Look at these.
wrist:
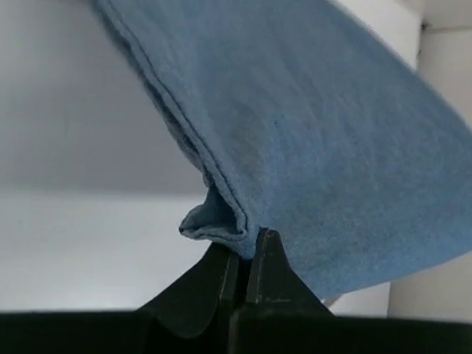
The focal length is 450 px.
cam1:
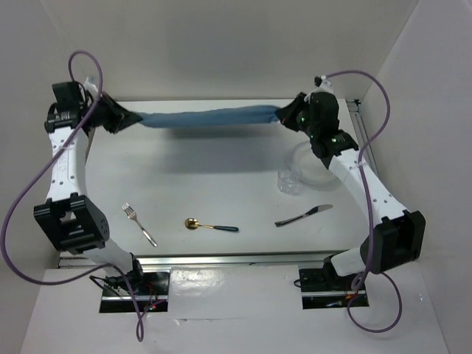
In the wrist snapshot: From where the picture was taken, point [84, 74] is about 38.8cm away.
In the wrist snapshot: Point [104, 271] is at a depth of 42.6cm.
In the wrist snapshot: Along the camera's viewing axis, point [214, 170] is 14.9cm out.
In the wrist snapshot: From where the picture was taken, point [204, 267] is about 10.6cm away.
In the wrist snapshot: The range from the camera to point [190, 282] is 9.6cm.
